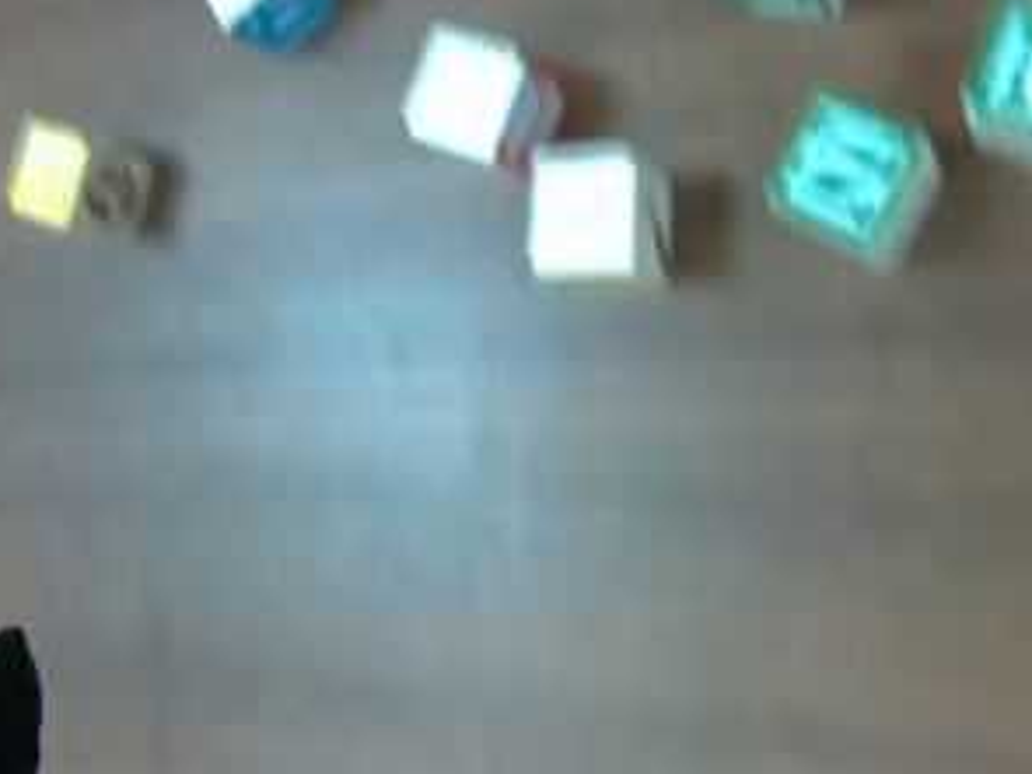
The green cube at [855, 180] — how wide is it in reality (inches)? 1.5 inches
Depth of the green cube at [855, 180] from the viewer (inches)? 10.7 inches
